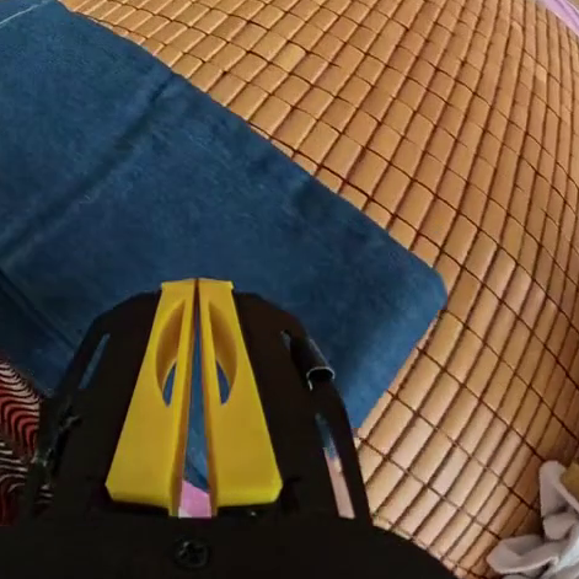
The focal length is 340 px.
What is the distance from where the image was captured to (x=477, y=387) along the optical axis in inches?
11.00

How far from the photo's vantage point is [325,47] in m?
0.312

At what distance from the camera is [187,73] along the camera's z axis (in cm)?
28.1

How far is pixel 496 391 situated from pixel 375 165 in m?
0.223

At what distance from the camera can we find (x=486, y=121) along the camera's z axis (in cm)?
32.8

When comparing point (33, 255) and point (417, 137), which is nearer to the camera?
point (33, 255)

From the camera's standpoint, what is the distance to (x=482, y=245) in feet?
0.981

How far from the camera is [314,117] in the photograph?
0.964 feet

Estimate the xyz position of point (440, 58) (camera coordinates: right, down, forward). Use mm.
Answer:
(191, -256, 336)

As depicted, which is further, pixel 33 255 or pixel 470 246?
pixel 470 246

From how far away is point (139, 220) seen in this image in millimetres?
239

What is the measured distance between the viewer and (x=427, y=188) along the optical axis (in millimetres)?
299

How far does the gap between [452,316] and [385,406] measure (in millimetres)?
93

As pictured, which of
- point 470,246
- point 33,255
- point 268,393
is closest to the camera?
point 268,393

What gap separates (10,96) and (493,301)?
0.496 meters

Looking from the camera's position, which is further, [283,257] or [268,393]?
[283,257]

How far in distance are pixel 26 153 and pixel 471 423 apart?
0.453 meters

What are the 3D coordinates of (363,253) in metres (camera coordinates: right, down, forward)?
(0.057, -0.027, 0.267)

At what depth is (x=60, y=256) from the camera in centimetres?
22.1

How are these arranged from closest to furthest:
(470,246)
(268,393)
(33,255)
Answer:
(268,393) < (33,255) < (470,246)

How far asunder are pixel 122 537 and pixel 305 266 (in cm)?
22.7

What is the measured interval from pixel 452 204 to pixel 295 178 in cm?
14.8

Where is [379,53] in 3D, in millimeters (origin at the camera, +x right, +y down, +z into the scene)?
(110, -246, 321)
